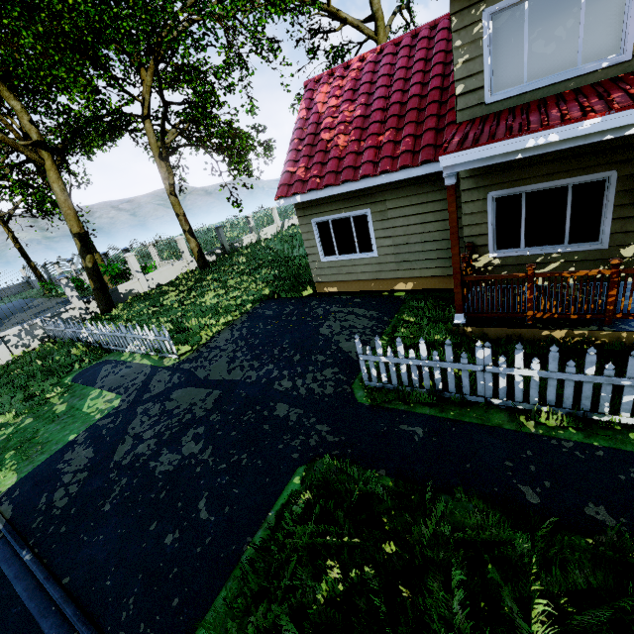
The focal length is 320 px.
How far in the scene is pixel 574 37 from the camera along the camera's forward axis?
5117mm

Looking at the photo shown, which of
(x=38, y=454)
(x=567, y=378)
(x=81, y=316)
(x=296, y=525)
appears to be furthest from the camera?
(x=81, y=316)

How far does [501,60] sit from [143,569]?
378 inches

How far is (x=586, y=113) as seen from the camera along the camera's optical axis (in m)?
4.09

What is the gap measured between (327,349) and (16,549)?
238 inches

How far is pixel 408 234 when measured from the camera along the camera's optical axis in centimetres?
873

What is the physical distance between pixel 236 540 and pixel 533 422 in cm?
422

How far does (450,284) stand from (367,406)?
5.03m

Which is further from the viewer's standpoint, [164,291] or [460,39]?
[164,291]

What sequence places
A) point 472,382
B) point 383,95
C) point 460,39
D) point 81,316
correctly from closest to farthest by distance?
point 472,382 < point 460,39 < point 383,95 < point 81,316

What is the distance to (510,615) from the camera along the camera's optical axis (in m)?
2.56

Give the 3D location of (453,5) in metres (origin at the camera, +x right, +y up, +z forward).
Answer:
(2.40, 5.50, 5.59)

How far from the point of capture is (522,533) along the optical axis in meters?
3.24

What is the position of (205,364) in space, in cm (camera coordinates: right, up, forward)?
(-296, -125, 841)

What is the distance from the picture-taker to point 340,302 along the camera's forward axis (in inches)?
382

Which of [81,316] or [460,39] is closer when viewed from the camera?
[460,39]

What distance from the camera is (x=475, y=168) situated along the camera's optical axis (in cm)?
654

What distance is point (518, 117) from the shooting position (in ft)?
16.9

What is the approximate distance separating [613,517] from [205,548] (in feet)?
14.8

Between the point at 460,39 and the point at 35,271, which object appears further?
the point at 35,271

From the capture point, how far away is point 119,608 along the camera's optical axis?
143 inches

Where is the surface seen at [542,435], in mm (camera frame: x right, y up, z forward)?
(2963, -1556, 4168)

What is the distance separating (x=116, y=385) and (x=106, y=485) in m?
3.85
